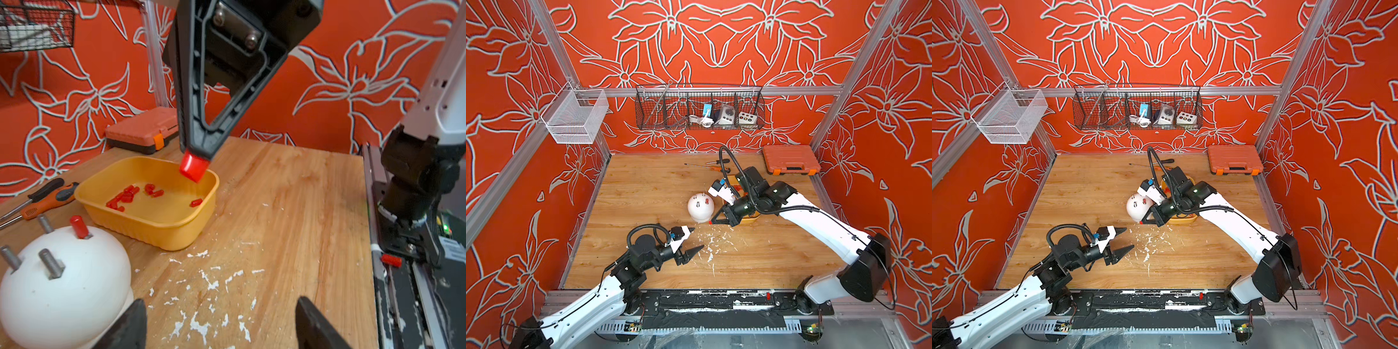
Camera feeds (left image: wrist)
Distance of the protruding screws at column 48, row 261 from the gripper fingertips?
17.1 cm

